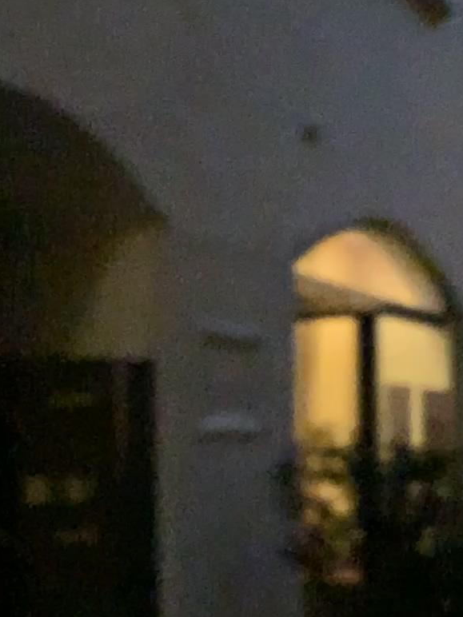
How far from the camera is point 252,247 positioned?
184 inches

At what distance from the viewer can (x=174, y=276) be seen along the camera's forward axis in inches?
168

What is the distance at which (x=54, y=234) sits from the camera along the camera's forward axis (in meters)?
4.32

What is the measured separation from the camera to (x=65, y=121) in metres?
3.70

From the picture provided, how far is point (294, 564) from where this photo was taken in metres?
4.62

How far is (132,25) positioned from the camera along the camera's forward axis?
3.99 metres

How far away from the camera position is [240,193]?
4.63 m

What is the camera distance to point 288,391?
4.71 metres
